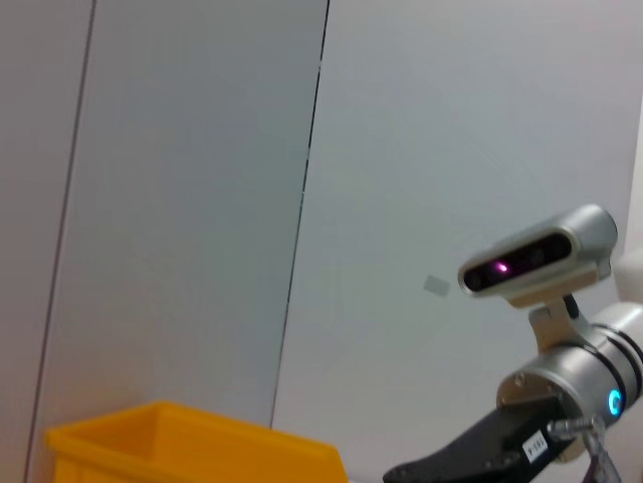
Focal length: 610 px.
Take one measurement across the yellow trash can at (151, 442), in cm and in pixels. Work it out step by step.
True size ≈ 22.0 cm
Edge pixels: (45, 442), (322, 442)
Apparent size = 322 − 45 = 277 px
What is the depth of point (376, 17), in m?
0.829
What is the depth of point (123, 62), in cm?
50.9
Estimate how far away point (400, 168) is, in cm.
80.3
